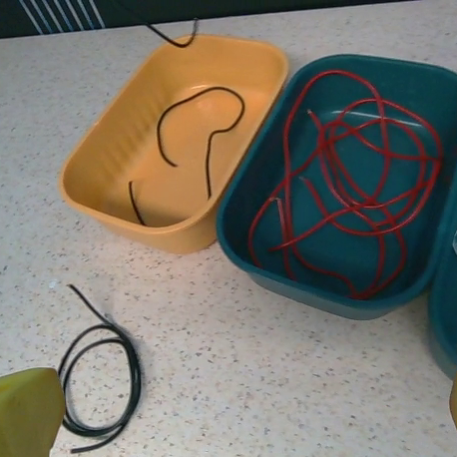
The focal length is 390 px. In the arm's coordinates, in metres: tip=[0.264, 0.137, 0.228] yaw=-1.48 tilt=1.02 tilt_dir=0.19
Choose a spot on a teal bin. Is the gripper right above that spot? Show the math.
Teal bin: pixel (433, 92)
Going straight down, the gripper lands at: (305, 450)
Error right in the picture ≈ 0.145 m
Error up in the picture ≈ 0.288 m
Picture right, in the arm's axes = (cos(yaw), sin(yaw)) = (cos(-1.48), sin(-1.48)) = (0.091, -0.996)
Picture up, in the arm's axes = (-sin(yaw), cos(yaw)) = (0.996, 0.091)
Move = error right · picture right + error up · picture up = 0.145 · (0.091, -0.996) + 0.288 · (0.996, 0.091) = (0.300, -0.118) m
Target = tip + move = (0.264, 0.137) + (0.300, -0.118) = (0.564, 0.019) m
Distance to move = √(0.300² + (-0.118)²) = 0.322 m
Lined up (within 0.02 m)? 0.322 ≥ 0.02, so no
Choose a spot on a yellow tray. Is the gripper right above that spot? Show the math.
Yellow tray: pixel (119, 152)
Going straight down, the gripper lands at: (305, 450)
Error right in the picture ≈ -0.173 m
Error up in the picture ≈ 0.283 m
Picture right, in the arm's axes = (cos(yaw), sin(yaw)) = (cos(-1.48), sin(-1.48)) = (0.091, -0.996)
Picture up, in the arm's axes = (-sin(yaw), cos(yaw)) = (0.996, 0.091)
Move = error right · picture right + error up · picture up = -0.173 · (0.091, -0.996) + 0.283 · (0.996, 0.091) = (0.266, 0.198) m
Target = tip + move = (0.264, 0.137) + (0.266, 0.198) = (0.530, 0.335) m
Distance to move = √(0.266² + 0.198²) = 0.332 m
Lined up (within 0.02 m)? 0.332 ≥ 0.02, so no
